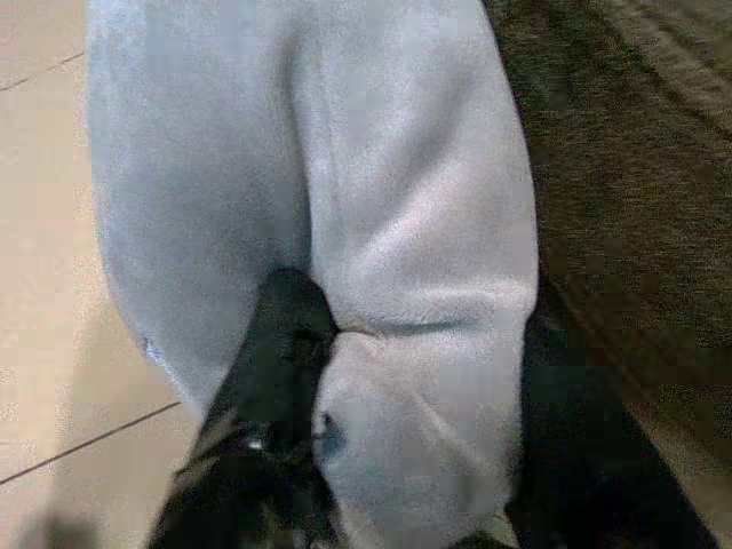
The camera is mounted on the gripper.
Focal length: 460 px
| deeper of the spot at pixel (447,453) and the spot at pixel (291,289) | The spot at pixel (291,289) |
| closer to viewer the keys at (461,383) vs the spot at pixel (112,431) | Not visible |
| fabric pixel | (379,228) |
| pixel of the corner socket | Not visible |
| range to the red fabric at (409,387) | Not in this picture |
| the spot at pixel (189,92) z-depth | 8.2 cm |
